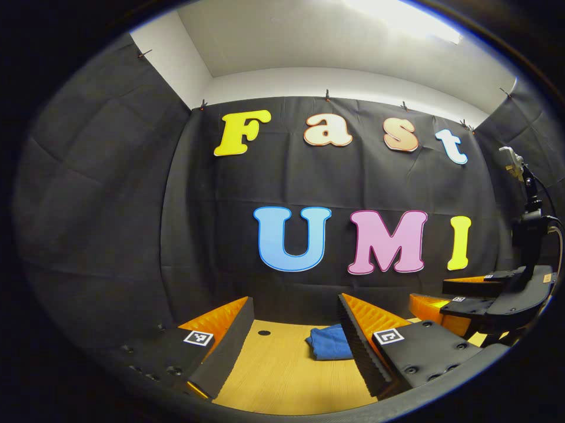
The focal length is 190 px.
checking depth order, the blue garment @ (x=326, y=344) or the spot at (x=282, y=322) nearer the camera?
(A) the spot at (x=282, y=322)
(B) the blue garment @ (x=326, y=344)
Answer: B
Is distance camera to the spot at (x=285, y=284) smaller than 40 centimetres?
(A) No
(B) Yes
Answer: A
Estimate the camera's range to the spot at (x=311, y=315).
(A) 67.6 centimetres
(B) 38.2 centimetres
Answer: A
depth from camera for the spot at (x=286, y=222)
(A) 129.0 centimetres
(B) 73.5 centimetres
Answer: B
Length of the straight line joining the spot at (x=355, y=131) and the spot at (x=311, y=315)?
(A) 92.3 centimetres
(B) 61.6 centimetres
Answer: A
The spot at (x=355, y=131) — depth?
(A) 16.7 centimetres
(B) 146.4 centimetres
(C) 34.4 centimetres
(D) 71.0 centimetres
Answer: D
